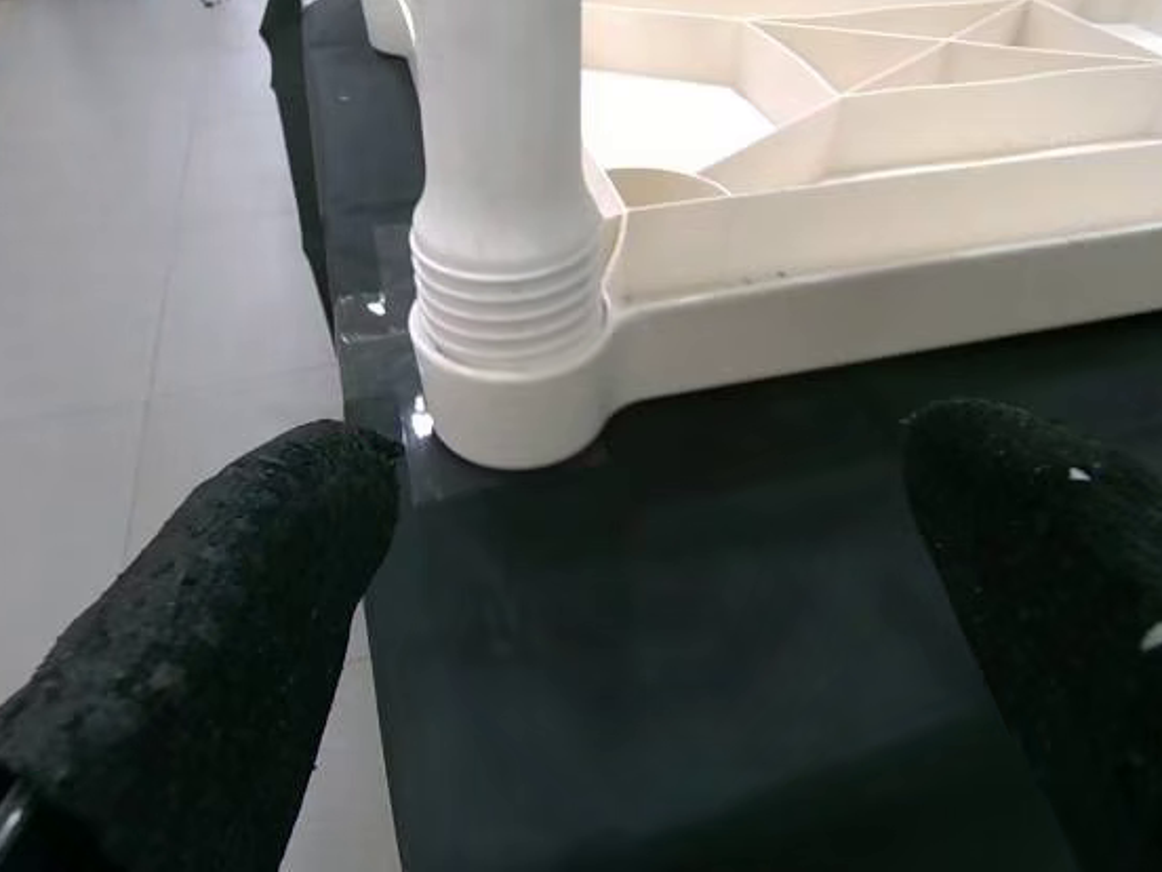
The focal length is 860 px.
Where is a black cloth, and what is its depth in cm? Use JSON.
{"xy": [674, 649], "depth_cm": 18.0}
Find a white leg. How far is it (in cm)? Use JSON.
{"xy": [506, 323], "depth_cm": 19.4}
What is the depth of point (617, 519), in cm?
20.6
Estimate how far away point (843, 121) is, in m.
0.30
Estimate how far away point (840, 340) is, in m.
0.24
